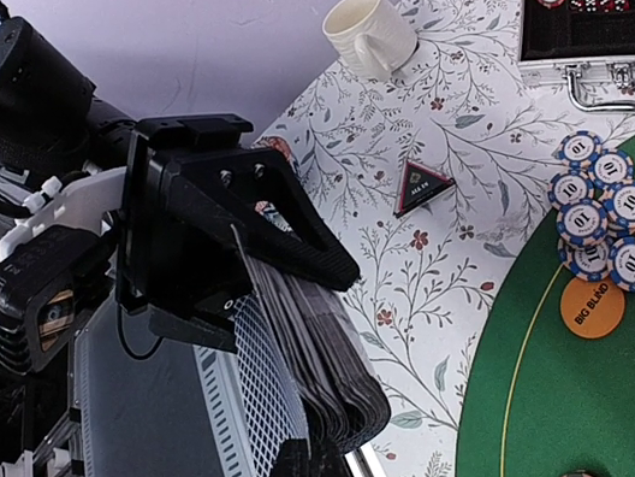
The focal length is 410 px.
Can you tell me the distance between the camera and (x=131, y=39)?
520mm

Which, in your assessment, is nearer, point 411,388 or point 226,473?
point 411,388

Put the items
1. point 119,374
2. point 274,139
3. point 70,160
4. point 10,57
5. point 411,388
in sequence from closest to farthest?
1. point 10,57
2. point 70,160
3. point 411,388
4. point 274,139
5. point 119,374

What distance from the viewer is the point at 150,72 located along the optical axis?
22.27 inches

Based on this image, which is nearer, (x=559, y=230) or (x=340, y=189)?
(x=559, y=230)

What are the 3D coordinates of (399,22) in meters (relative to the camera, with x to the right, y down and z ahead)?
(0.104, -0.270, 0.458)

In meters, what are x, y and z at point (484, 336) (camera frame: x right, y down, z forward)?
(0.127, 0.074, 0.289)

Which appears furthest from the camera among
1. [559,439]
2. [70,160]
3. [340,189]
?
[340,189]

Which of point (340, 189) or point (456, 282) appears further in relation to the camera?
point (340, 189)

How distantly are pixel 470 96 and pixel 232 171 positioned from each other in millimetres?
329

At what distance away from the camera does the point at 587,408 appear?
0.217m

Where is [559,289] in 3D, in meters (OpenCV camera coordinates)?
(0.179, 0.037, 0.265)

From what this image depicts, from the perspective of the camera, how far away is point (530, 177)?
0.318 meters

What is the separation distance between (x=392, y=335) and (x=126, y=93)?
0.531 m

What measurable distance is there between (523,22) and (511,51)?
0.041 metres

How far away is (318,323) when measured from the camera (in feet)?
0.432

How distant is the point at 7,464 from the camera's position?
0.660m

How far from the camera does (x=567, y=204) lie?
272mm

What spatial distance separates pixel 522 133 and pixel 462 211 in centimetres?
9.6

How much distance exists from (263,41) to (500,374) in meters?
0.568

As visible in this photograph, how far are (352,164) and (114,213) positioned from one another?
0.334m

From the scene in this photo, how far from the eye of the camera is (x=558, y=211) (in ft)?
0.941

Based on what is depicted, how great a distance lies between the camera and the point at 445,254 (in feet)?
1.126
